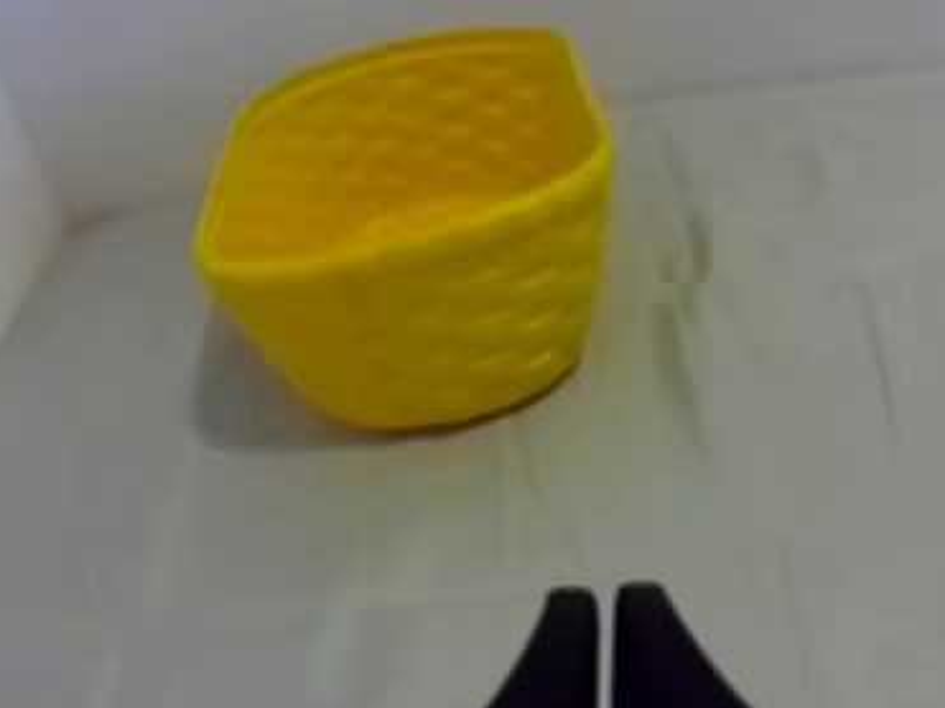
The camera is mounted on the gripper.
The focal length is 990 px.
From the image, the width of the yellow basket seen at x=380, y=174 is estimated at 0.175 m.
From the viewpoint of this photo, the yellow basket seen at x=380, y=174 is 0.574 m away.
